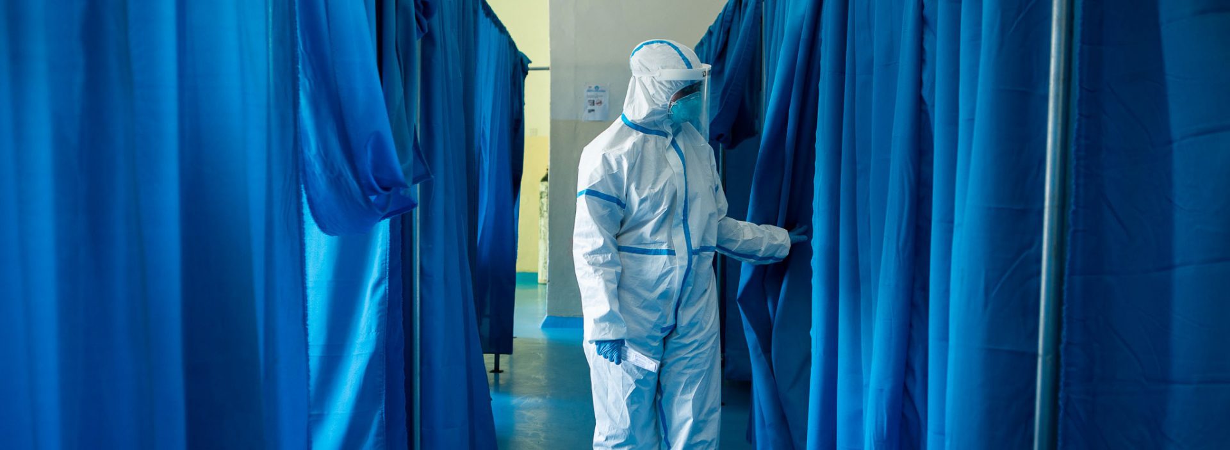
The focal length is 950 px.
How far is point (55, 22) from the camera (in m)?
1.554
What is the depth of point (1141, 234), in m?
1.683
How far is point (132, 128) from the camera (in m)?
1.667
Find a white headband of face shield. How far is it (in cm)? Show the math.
Location: (676, 74)
Opposite edges: (632, 75), (707, 73)
Apparent size = sqrt((707 - 632)**2 + (75 - 73)**2) = 75 px
Real size ~ 24.0 cm
Distance from the camera = focal length * real size / apparent size = 950 * 24.0 / 75 = 304.0 cm
